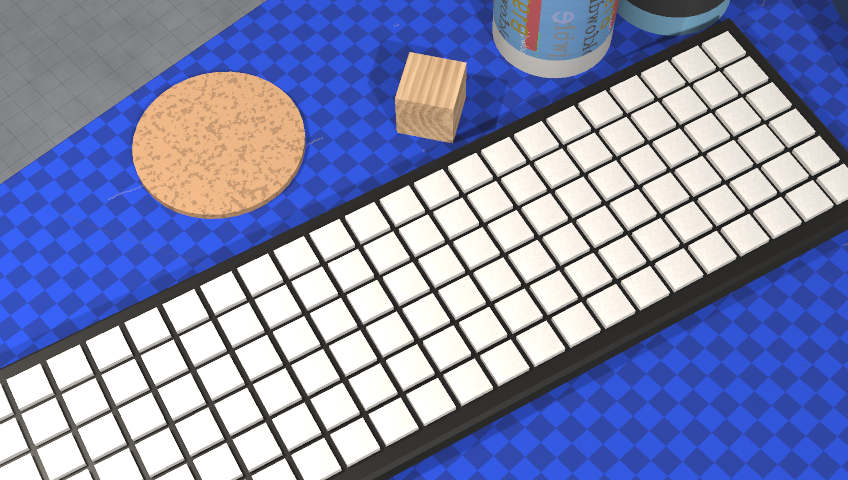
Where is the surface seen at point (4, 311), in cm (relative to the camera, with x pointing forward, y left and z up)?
(60.5, 20.0, -3.4)

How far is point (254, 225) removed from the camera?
627 millimetres

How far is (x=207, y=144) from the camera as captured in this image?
0.65 metres

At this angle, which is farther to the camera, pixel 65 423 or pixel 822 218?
pixel 822 218

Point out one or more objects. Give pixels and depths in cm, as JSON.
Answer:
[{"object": "keyboard", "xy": [446, 287], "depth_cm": 58.9}]

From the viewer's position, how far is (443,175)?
62.0cm

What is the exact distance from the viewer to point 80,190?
638 millimetres

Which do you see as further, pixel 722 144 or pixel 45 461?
pixel 722 144

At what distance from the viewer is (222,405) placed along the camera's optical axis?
0.56m

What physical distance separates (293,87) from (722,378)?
10.43 inches

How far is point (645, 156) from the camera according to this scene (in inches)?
24.56

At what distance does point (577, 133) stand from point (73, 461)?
0.28 meters

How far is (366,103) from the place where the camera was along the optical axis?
66.3cm

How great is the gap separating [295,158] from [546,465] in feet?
0.66

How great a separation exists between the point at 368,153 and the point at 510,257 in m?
0.10

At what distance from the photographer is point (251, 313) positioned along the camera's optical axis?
584 mm

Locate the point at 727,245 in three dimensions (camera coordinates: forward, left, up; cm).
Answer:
(59.8, -14.3, -0.3)

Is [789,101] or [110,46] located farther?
[110,46]
